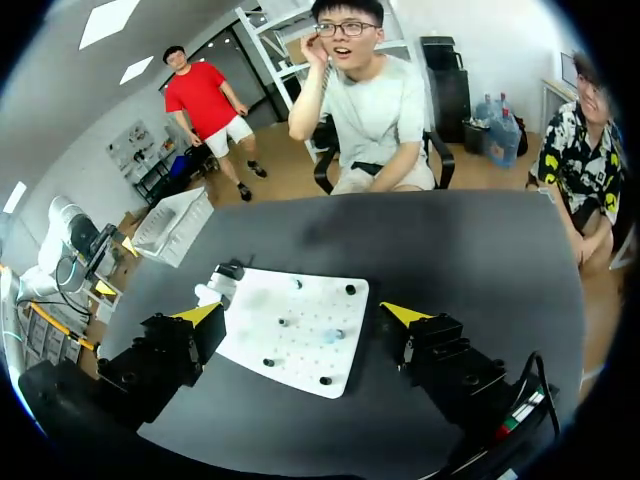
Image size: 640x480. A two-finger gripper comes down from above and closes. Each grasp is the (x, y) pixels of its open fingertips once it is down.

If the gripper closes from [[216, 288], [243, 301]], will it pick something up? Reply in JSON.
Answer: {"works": false, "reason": "misses"}

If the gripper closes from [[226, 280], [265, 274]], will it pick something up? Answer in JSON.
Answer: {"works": false, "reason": "finger_hits_object"}

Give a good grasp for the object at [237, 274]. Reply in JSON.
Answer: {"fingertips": [[227, 283], [238, 264]]}

